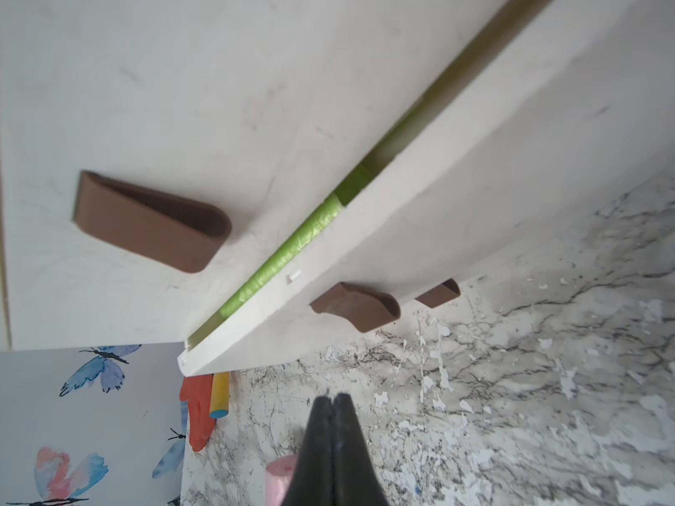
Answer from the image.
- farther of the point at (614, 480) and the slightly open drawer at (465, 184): the point at (614, 480)
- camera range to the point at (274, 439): 34.4 cm
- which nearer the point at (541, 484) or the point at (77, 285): the point at (77, 285)
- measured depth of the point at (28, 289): 9.0 cm
